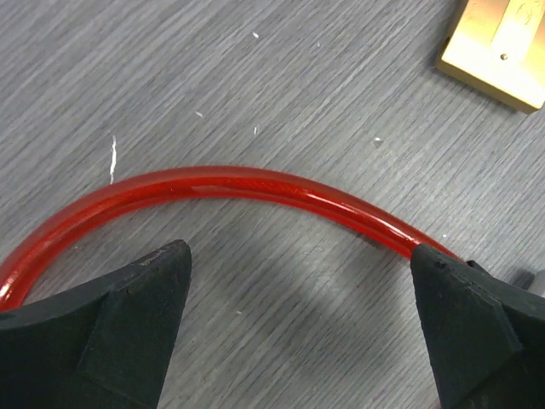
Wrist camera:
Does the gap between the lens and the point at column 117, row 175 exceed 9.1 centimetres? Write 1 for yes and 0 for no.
1
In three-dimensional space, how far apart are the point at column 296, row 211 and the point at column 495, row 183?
about 9.3 centimetres
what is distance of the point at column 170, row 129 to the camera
about 16.0 centimetres
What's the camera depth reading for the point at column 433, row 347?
about 11.8 centimetres
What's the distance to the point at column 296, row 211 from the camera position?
about 15.8 centimetres
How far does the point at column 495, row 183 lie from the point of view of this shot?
about 16.0 centimetres
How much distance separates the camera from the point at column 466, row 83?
about 16.3 centimetres
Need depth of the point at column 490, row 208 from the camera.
about 16.0 centimetres
